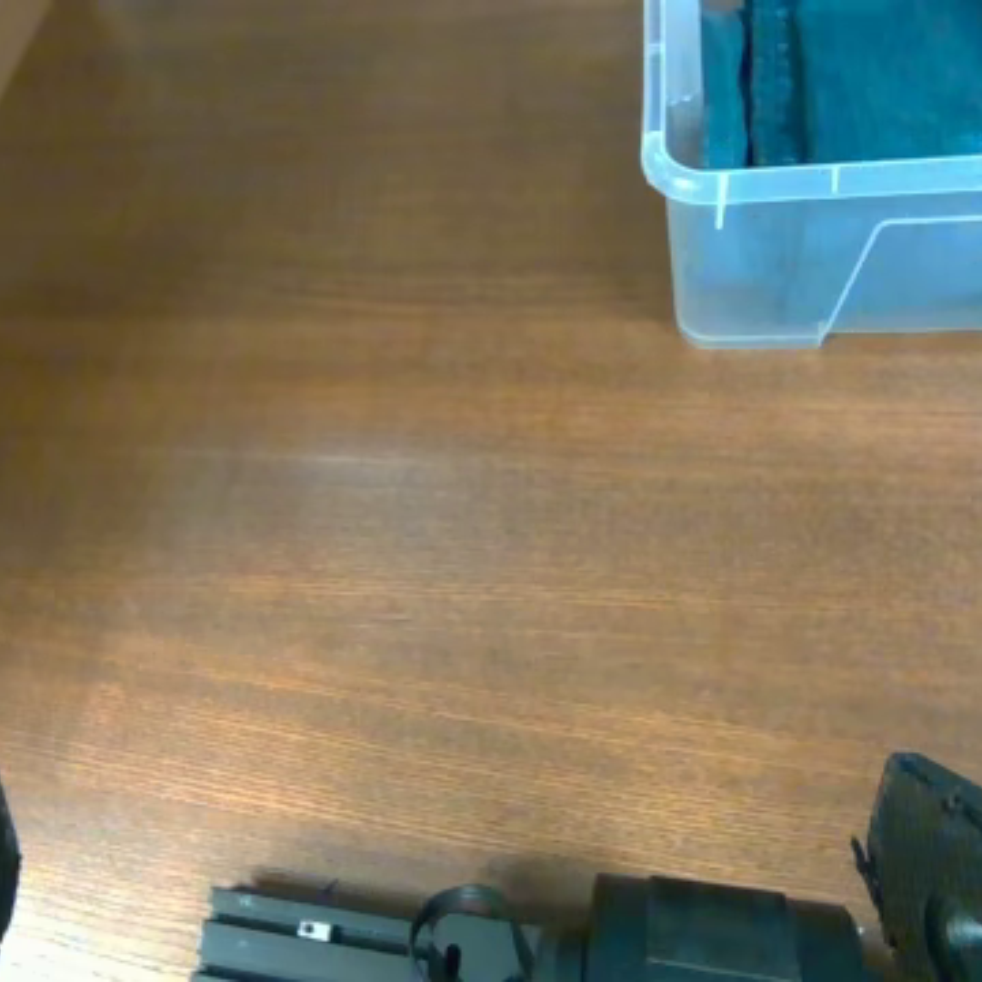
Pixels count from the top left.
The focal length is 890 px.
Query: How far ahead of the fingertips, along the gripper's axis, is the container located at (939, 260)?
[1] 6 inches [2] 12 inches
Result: [2] 12 inches
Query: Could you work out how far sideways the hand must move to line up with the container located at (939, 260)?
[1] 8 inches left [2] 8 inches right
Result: [2] 8 inches right
